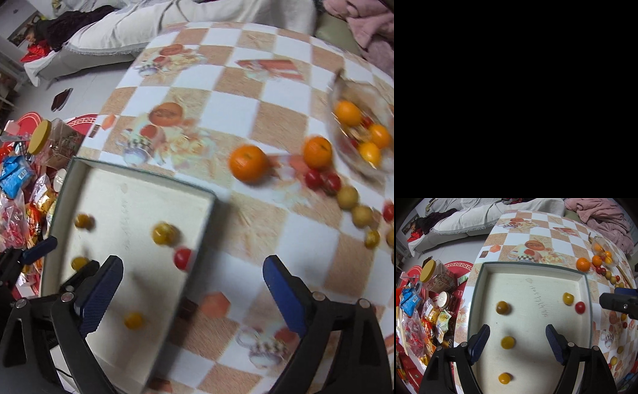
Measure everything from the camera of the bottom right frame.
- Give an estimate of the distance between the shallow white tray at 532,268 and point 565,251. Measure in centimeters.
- 13.5 cm
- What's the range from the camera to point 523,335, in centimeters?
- 15.2 cm
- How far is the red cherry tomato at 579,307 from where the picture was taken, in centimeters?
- 14.8 cm
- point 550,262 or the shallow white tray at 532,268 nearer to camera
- the shallow white tray at 532,268
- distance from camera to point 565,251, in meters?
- 0.207 m
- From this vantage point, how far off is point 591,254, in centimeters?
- 20.9 cm
